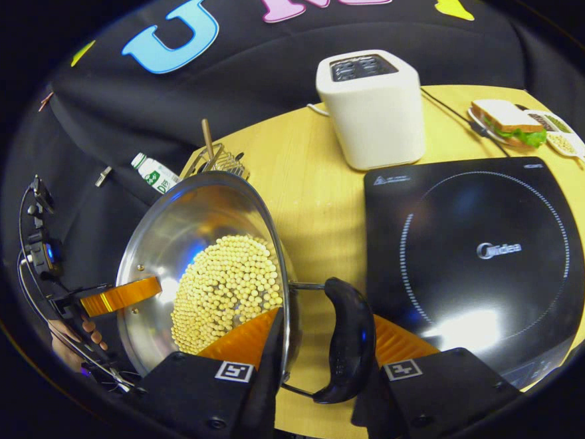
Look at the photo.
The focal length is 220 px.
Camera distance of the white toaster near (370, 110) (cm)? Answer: 20.4 cm.
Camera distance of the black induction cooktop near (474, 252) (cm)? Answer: 14.2 cm.
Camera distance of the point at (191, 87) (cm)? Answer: 49.3 cm.
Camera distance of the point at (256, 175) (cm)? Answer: 44.3 cm.
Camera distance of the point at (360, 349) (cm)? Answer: 7.2 cm.
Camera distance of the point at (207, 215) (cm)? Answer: 22.5 cm.
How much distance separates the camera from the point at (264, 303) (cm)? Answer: 17.4 cm.
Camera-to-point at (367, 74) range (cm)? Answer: 19.2 cm.
